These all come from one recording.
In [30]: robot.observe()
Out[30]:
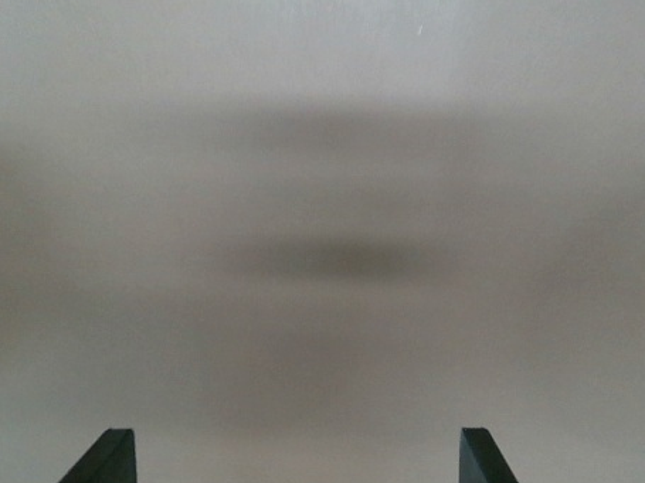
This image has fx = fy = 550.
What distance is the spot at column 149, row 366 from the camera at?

47.8 centimeters

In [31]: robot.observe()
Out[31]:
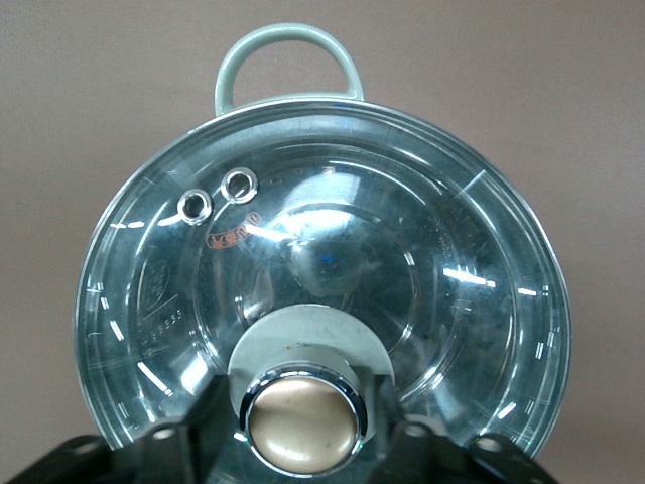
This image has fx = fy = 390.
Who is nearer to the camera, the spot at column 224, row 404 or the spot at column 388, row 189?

The spot at column 224, row 404

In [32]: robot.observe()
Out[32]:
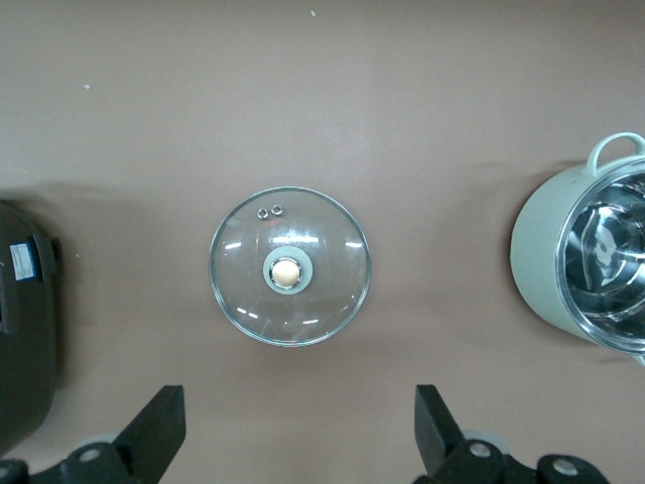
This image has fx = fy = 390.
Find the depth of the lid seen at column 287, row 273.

52.4 centimeters

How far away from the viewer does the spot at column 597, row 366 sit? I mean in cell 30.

44.6 centimeters

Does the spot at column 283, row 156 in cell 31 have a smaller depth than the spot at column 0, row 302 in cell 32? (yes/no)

Yes

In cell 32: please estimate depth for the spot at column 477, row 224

58.1 centimeters

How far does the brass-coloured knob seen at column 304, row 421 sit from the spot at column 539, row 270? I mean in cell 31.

12.6 centimeters

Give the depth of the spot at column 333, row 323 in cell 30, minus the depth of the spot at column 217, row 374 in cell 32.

-14.7 centimeters

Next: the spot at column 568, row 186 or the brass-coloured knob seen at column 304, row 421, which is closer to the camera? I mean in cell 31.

The brass-coloured knob seen at column 304, row 421

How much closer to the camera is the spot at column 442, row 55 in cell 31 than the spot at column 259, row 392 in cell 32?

31.3 centimeters

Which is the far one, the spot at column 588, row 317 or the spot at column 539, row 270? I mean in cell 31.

The spot at column 588, row 317

